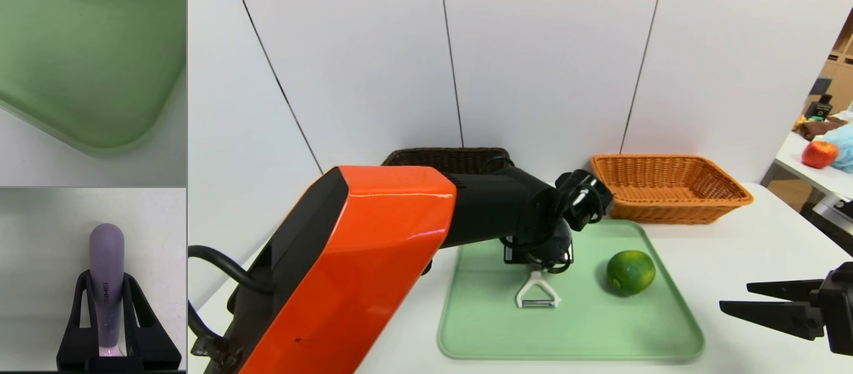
What is the distance between the camera and the tray at pixel column 26, row 47, in centimeters? A rough figure will do.
=> 27 cm
Work out how far the spot at pixel column 133, row 45 is from the spot at pixel column 36, row 70. Report lengths in centimeters. A rough figure will do.
=> 6 cm
Distance of the spot at pixel column 0, row 162 from the lens, in centimeters? A rough figure will do.
=> 26 cm
Is the camera more than 40 cm away from the spot at pixel column 32, row 41? True or false?
=> False
Say how far the spot at pixel column 50, row 26 is from the tray at pixel column 26, row 47. Report lengths in centimeters. A rough figure will do.
=> 2 cm
Determine the distance from the spot at pixel column 175, row 111 to the spot at pixel column 0, row 162. Report lengths in centimeters. A rough figure will do.
=> 11 cm
